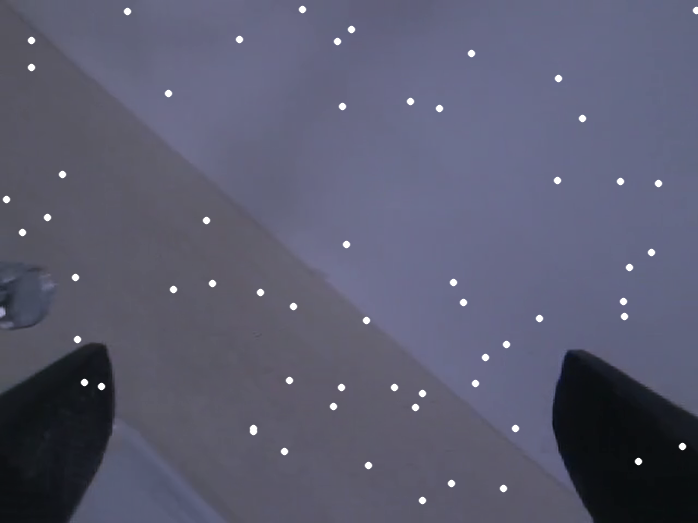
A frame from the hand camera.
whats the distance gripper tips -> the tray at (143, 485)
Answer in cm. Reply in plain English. Distance from the claw tips to the tray at (143, 485) is estimated at 31.4 cm.
